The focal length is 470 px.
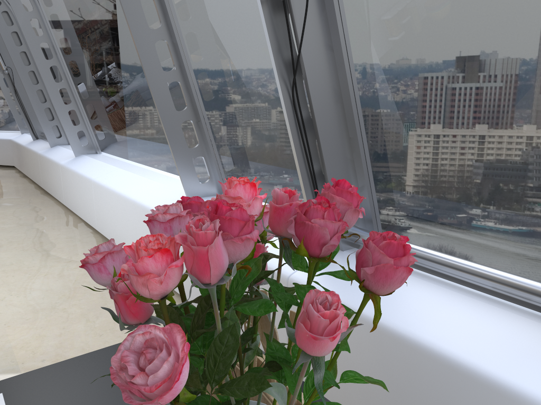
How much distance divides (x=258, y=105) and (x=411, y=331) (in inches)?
65.7

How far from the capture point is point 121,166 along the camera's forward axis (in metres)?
5.39

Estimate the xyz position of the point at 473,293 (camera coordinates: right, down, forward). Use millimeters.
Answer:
(829, 374, 1912)

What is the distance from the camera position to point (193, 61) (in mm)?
3313

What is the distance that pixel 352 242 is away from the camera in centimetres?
247

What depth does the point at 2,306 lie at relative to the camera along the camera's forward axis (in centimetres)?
351

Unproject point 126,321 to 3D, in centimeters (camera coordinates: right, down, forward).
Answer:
(-16, 13, 51)

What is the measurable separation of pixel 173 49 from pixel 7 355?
2.29 metres

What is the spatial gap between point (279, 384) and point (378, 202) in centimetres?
201

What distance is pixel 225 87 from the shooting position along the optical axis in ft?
10.2

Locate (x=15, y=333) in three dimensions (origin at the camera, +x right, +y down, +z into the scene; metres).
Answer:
(-1.69, 0.87, 3.11)

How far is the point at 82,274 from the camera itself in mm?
4119

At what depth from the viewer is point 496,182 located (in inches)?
71.1

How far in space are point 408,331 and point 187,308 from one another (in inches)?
55.9

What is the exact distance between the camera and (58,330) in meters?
3.14

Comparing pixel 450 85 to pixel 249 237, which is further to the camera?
pixel 450 85

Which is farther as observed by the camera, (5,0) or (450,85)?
(5,0)

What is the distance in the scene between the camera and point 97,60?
4.96m

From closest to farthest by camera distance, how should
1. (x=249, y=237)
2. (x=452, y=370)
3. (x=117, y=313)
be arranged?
(x=249, y=237) < (x=117, y=313) < (x=452, y=370)

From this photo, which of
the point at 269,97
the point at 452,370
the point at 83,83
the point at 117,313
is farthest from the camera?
the point at 83,83

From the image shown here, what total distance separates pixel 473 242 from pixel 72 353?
2373mm

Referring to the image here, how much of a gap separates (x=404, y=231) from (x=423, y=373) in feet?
2.54

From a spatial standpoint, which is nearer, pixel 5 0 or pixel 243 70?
pixel 243 70
